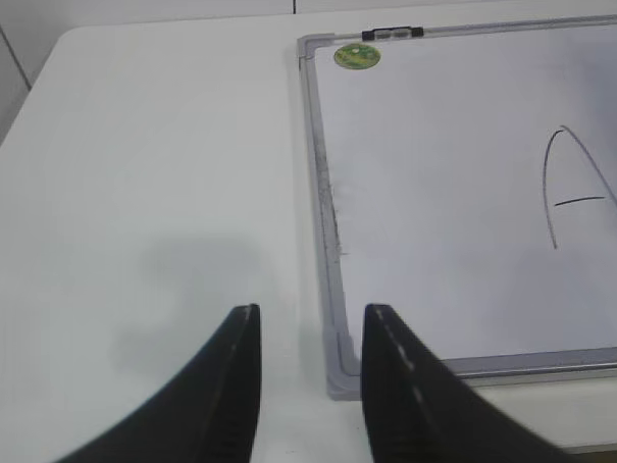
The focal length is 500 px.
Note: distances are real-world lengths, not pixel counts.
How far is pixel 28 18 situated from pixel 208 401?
76.4 centimetres

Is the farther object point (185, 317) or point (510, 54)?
point (510, 54)

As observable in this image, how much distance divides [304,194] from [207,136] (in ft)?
0.45

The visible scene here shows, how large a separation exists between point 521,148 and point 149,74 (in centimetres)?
43.2

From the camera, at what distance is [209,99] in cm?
57.0

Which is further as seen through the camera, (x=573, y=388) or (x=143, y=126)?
(x=143, y=126)

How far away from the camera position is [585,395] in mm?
351

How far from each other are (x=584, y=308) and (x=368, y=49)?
382 millimetres

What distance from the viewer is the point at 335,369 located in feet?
1.17

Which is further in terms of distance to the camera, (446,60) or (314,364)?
(446,60)

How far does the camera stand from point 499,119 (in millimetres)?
515

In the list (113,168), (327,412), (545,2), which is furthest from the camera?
(545,2)

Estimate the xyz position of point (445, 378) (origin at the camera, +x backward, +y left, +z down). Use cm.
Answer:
(-8.7, -2.3, 2.5)

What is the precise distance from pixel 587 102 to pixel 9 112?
75.2 centimetres

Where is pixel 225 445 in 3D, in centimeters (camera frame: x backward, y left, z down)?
(-7.7, 1.2, 3.2)

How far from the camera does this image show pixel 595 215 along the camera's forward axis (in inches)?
17.01

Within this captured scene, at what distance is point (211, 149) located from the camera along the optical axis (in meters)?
0.52

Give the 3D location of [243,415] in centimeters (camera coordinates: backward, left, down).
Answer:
(-9.5, 1.2, 3.4)

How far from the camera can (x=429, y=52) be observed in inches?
23.52

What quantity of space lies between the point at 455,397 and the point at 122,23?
73.7 cm

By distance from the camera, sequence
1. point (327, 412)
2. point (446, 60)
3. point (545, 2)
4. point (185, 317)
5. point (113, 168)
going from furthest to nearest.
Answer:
point (545, 2)
point (446, 60)
point (113, 168)
point (185, 317)
point (327, 412)

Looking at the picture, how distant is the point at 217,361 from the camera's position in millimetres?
90

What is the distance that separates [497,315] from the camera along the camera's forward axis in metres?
0.38
